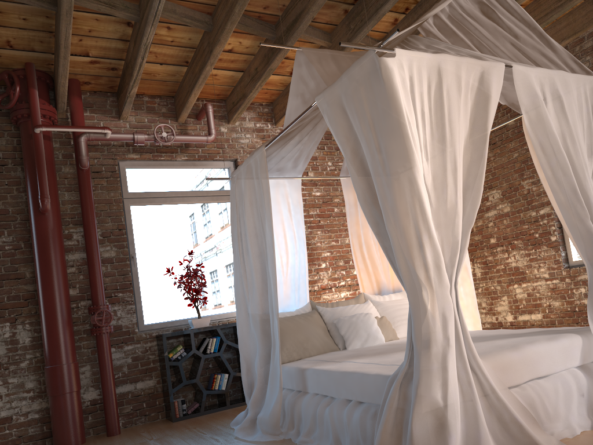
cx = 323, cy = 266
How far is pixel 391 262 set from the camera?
264cm

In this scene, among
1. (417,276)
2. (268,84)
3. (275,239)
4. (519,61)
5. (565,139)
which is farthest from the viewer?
(268,84)

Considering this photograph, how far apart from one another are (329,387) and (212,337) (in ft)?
7.36

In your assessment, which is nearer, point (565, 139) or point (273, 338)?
point (565, 139)

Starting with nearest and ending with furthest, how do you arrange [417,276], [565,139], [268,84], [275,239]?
[417,276] → [565,139] → [275,239] → [268,84]

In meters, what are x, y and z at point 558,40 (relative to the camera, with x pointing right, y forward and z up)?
(2.48, 5.39, 2.38)

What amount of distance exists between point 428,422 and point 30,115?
425 cm

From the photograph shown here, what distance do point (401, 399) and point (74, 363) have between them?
3304 millimetres

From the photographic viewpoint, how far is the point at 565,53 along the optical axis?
3.24 m

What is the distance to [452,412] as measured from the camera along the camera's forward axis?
7.52 feet

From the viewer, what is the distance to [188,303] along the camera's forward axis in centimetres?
546

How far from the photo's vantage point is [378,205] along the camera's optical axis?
2745mm

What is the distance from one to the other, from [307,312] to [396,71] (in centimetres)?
250

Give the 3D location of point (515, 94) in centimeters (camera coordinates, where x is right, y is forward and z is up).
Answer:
(139, 370, 125)

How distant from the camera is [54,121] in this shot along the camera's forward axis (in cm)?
477

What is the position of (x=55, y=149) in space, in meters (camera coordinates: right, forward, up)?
(-2.59, 4.95, 1.14)

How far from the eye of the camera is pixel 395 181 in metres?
2.49

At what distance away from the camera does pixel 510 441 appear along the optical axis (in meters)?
2.45

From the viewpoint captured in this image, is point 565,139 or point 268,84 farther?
point 268,84

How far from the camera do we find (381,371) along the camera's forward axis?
9.41 feet

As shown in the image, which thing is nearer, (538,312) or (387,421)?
(387,421)

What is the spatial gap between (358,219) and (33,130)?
9.91 feet

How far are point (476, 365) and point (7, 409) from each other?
13.5 ft
